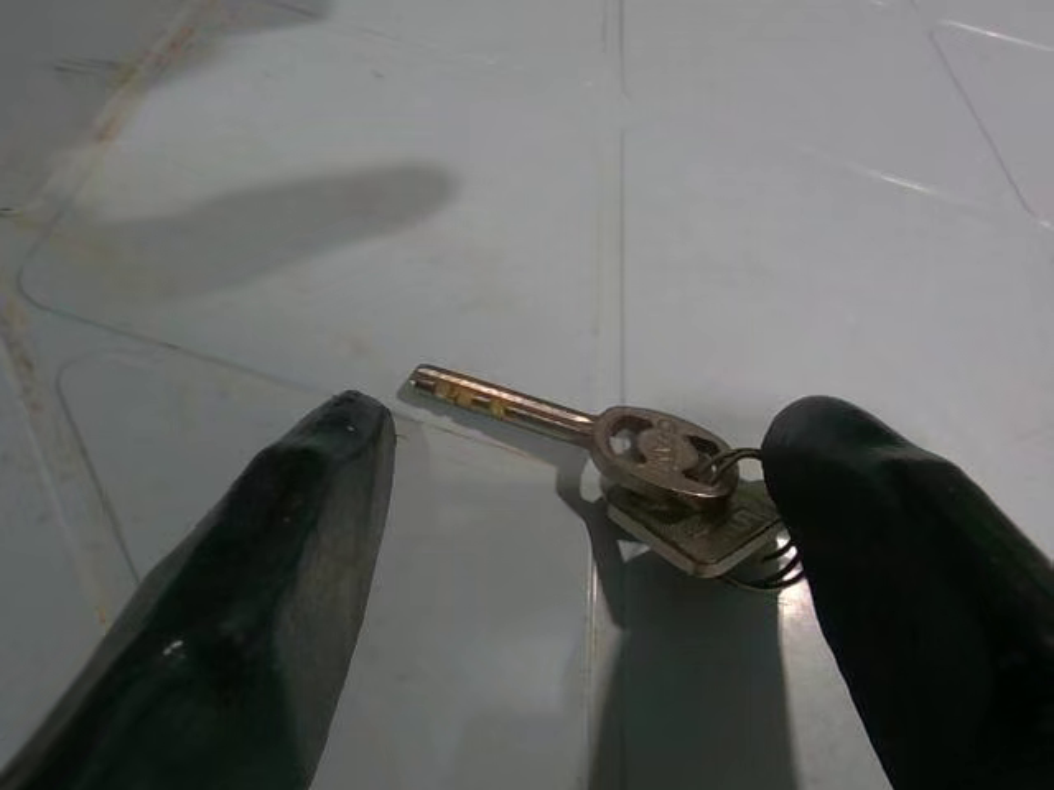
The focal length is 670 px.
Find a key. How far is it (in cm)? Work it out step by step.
Pixel: (646, 451)
Edges: (436, 367), (734, 486)
Size in the image = √((734 - 436)² + (486 - 367)²) = 321 px
Real size ≈ 5.5 cm
Depth = focal length · real size / size in the image = 670 · 5.5 / 321 = 11.5 cm
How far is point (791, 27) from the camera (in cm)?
22.6
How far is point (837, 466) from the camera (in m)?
0.081
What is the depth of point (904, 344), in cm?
15.0
